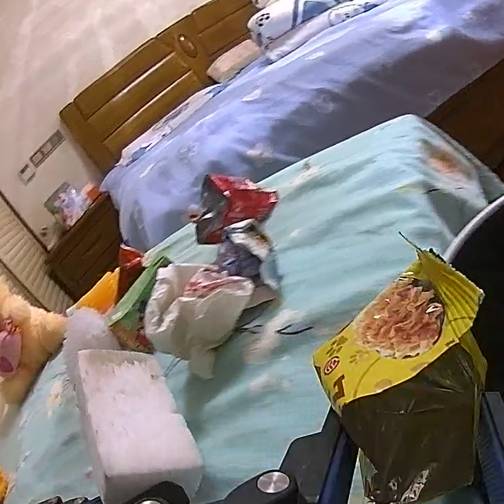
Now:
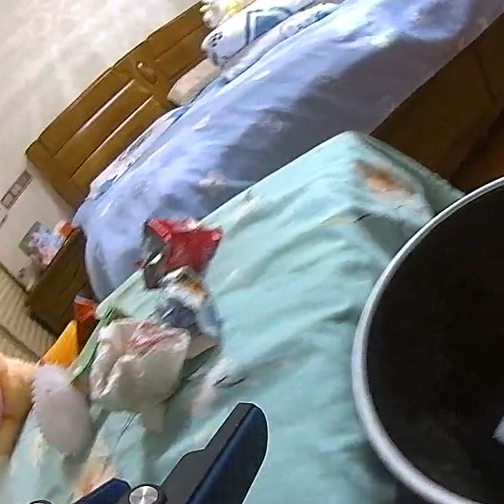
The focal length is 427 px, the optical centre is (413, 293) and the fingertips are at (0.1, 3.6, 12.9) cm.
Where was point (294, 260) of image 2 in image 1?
[364, 223]
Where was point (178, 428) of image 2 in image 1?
[229, 375]
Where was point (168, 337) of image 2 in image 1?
[231, 282]
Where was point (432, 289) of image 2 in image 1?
[496, 262]
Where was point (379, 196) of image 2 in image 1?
[442, 175]
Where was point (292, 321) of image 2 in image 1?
[366, 276]
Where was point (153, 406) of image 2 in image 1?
[202, 352]
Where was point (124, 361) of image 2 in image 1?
[183, 301]
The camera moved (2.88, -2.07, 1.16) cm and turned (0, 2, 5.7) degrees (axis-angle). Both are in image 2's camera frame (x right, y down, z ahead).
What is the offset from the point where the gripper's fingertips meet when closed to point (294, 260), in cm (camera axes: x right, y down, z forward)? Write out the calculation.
Match in image 1: (364, 223)
Lens distortion: small
With the camera's turn undone = (364, 223) rotated by (0, -2, -5.7) degrees = (342, 229)
Parallax in x = 342 − 294 = 48 px
Pixels from centre = 342 − 413 = -71 px
Depth = (focal length × move right − pixels from centre × move ahead) ÷ parallax = (427 × 2.88 − (-71) × 1.16) ÷ 48 = (1229.76 − (-82.36)) ÷ 48 = 1312.12 ÷ 48 = 27.3 cm
Right of the camera ≈ -7.8 cm
Down from the camera ≈ -2.2 cm
From the fingertips = (right, down, depth) − fingertips = (-7.8, -2.2, 27.3) − (0.1, 3.6, 12.9) = (-7.9, -5.8, 14.4) cm
If I closed now, would that point be between the fingertips? no
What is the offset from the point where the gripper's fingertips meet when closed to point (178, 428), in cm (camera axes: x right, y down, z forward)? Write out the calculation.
Match in image 1: (229, 375)
Lens distortion: too large to triangulate
Depth ≈ 21.5 cm
Right of the camera ≈ -13.9 cm
Down from the camera ≈ 8.0 cm
From the fingertips = (right, down, depth) − fingertips = (-13.9, 8.0, 21.5) − (0.1, 3.6, 12.9) = (-14.0, 4.4, 8.6) cm
If I closed now, would that point be between the fingertips? no
